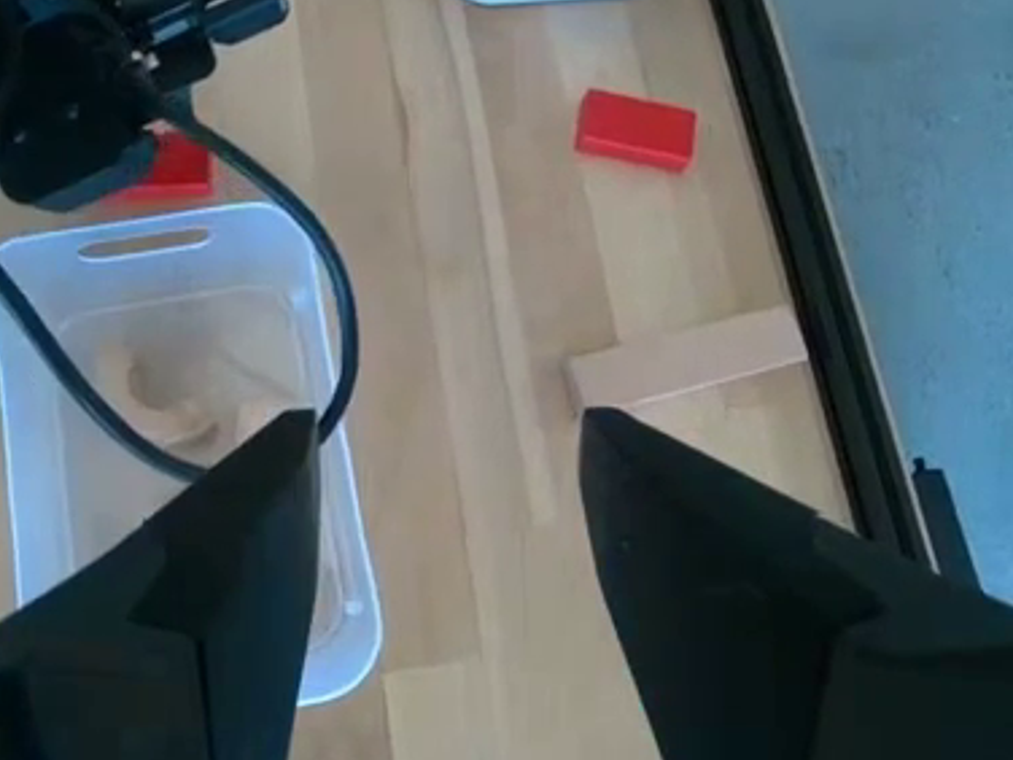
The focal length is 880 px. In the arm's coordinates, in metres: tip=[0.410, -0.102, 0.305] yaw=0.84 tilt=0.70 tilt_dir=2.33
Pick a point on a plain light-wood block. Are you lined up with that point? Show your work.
Plain light-wood block: pixel (639, 373)
Spot straight below the gripper: (365, 555)
Gap right in the picture ≈ 0.139 m
Gap up in the picture ≈ 0.089 m
Picture right, in the arm's axes = (cos(yaw), sin(yaw)) = (cos(0.84), sin(0.84)) = (0.667, 0.745)
Picture up, in the arm's axes = (-sin(yaw), cos(yaw)) = (-0.745, 0.667)
Move = gap right × picture right + gap up × picture up = 0.139 × (0.667, 0.745) + 0.089 × (-0.745, 0.667) = (0.026, 0.163) m
Target = tip + move = (0.410, -0.102) + (0.026, 0.163) = (0.436, 0.061) m
Distance to move = √(0.026² + 0.163²) = 0.165 m
Lined up (within 0.02 m)? 0.165 ≥ 0.02, so no
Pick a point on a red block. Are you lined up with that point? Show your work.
Red block: pixel (634, 130)
Spot straight below the gripper: (365, 555)
Gap right in the picture ≈ 0.146 m
Gap up in the picture ≈ 0.222 m
Picture right, in the arm's axes = (cos(yaw), sin(yaw)) = (cos(0.84), sin(0.84)) = (0.667, 0.745)
Picture up, in the arm's axes = (-sin(yaw), cos(yaw)) = (-0.745, 0.667)
Move = gap right × picture right + gap up × picture up = 0.146 × (0.667, 0.745) + 0.222 × (-0.745, 0.667) = (-0.068, 0.257) m
Target = tip + move = (0.410, -0.102) + (-0.068, 0.257) = (0.342, 0.155) m
Distance to move = √((-0.068)² + 0.257²) = 0.266 m
Lined up (within 0.02 m)? 0.266 ≥ 0.02, so no
